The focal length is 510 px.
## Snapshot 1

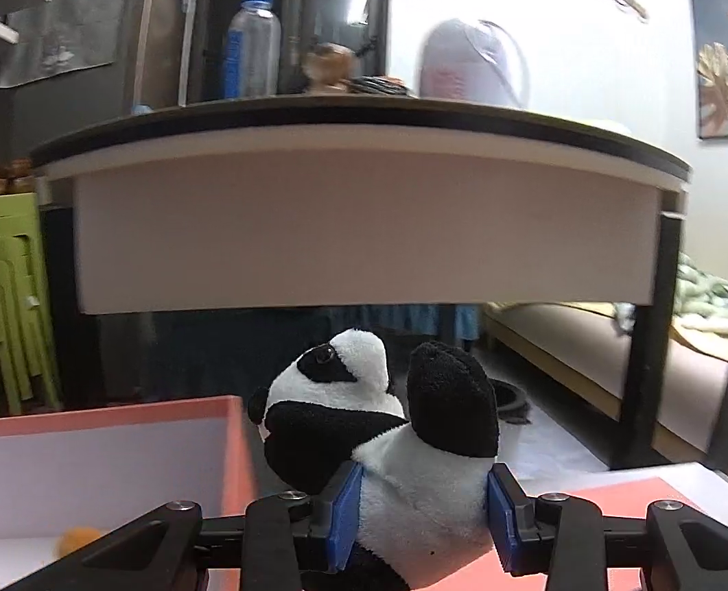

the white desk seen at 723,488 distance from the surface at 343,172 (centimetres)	50.9
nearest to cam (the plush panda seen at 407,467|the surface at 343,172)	plush panda seen at 407,467
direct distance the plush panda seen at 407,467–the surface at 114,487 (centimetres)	30.6
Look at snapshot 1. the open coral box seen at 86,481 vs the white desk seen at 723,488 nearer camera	open coral box
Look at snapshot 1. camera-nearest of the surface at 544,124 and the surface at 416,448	surface at 416,448
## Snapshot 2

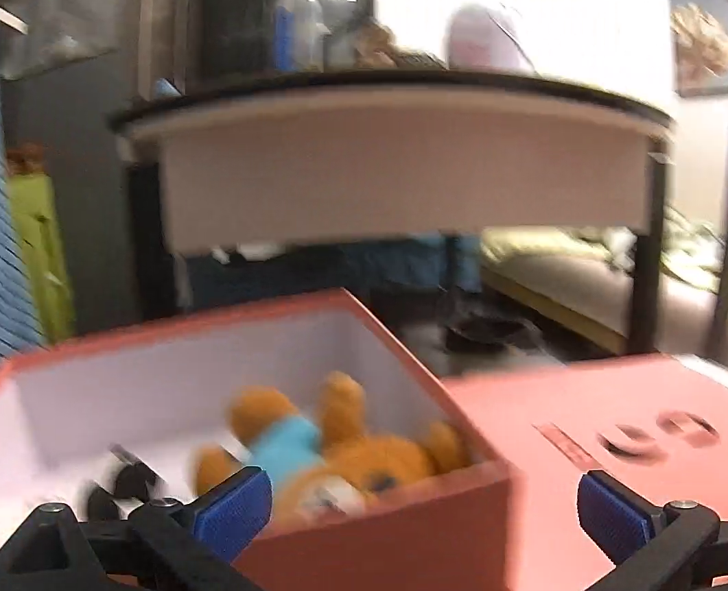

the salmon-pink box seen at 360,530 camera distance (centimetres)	16.3
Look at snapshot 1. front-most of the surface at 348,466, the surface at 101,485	surface at 348,466
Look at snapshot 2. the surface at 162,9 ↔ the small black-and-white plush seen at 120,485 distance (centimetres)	208.4
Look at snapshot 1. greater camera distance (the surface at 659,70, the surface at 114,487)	surface at 659,70
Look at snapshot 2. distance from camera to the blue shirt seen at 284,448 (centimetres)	30.4
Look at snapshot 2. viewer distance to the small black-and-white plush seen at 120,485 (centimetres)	29.2
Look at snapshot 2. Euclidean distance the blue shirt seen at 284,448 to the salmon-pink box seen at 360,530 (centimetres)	14.9
